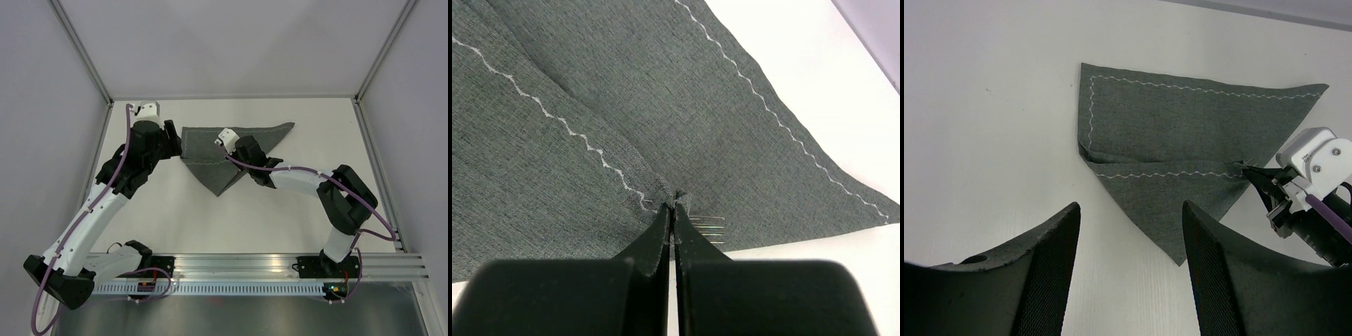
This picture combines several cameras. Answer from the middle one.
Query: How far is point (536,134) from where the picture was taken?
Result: Looks like 19.4 cm.
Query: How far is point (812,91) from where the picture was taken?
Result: Looks like 31.5 cm.
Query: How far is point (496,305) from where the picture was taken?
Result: Looks like 3.1 cm.
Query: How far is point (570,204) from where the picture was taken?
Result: Looks like 19.6 cm.
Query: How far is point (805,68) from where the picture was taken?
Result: Looks like 31.4 cm.
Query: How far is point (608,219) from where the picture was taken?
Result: Looks like 20.2 cm.
